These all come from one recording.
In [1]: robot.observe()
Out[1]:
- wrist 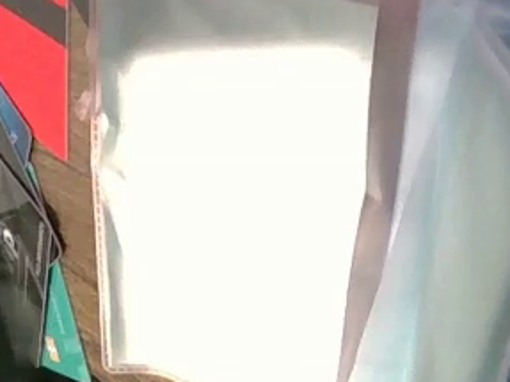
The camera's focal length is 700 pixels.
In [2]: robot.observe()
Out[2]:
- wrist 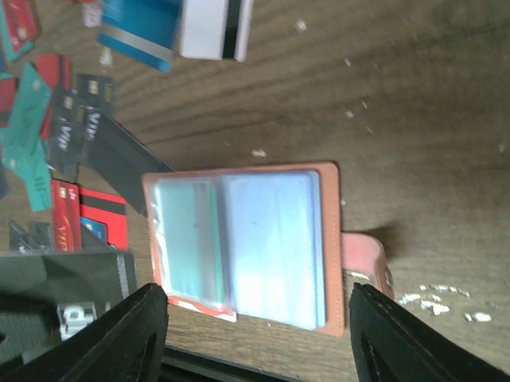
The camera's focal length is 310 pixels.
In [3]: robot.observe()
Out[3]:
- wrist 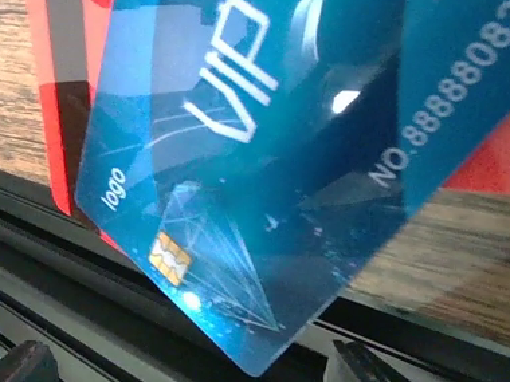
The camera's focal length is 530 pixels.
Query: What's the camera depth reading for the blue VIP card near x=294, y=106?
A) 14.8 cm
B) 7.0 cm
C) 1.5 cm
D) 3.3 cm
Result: B
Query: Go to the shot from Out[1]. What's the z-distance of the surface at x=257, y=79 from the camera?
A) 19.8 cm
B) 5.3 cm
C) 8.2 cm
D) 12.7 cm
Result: D
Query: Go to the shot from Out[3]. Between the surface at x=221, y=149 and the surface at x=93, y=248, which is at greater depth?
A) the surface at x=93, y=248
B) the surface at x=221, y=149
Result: A
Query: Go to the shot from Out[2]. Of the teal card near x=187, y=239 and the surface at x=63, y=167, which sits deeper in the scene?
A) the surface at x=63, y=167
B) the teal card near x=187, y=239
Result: A
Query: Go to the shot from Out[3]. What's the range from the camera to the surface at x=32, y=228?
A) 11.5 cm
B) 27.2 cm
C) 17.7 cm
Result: C
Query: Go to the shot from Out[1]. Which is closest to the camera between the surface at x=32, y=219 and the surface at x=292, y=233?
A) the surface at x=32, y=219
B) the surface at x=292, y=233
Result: B
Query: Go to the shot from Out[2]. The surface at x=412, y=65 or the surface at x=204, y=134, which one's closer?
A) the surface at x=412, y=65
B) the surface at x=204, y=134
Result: A
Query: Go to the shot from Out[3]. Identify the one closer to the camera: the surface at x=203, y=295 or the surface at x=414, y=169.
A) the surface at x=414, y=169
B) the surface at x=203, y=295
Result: A
